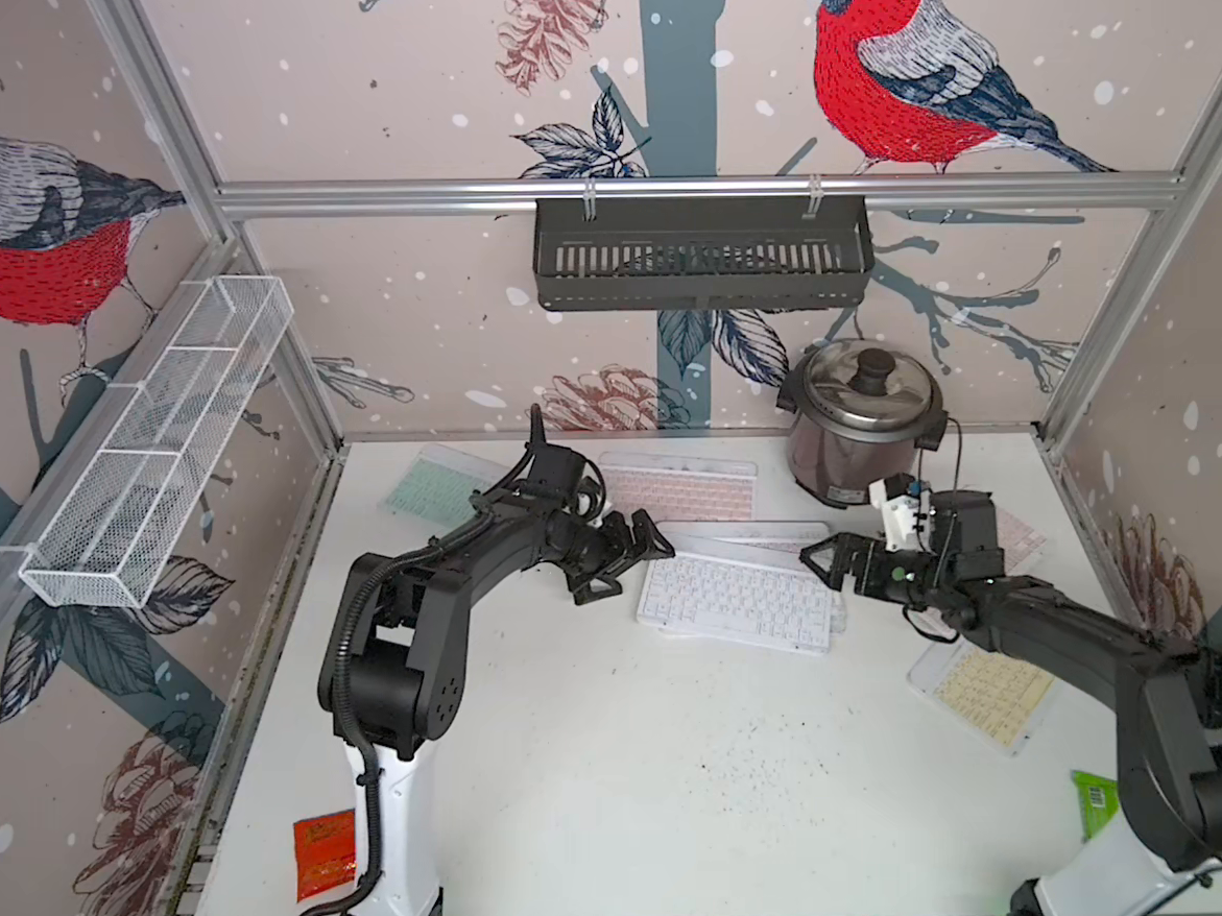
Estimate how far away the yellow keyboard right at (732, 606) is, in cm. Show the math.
True size ≈ 24.9 cm
Edge pixels: (638, 601), (826, 612)
Apparent size = √((826 - 638)² + (612 - 601)²) = 188 px
Focal length ≈ 760 px
Depth = focal length × true size / apparent size = 760 × 24.9 / 188 = 100.7 cm
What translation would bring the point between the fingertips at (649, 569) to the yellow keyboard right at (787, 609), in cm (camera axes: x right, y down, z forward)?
18.2, 5.5, 1.0
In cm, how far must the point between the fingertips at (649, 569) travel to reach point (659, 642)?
9.9
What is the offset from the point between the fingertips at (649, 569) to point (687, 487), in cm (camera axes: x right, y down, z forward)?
5.6, -10.9, 16.2
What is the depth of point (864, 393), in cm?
102.4
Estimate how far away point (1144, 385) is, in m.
1.055
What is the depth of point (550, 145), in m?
0.931
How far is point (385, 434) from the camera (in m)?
1.269
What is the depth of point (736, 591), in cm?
100.7
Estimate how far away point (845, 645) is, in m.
1.002
